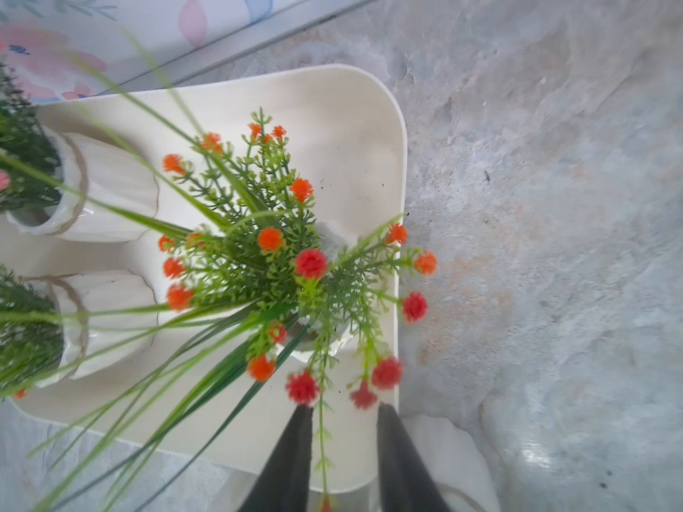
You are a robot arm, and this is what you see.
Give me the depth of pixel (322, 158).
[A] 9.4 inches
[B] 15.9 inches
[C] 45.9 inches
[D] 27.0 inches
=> A
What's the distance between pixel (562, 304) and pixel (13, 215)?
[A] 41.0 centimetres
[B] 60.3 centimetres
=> A
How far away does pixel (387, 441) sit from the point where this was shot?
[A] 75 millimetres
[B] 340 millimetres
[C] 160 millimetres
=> A
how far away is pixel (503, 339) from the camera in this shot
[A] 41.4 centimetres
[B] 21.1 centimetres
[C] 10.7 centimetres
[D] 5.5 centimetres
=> B
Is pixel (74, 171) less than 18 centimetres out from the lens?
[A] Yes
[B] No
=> B
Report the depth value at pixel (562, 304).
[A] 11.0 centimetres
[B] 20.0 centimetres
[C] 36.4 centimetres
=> B
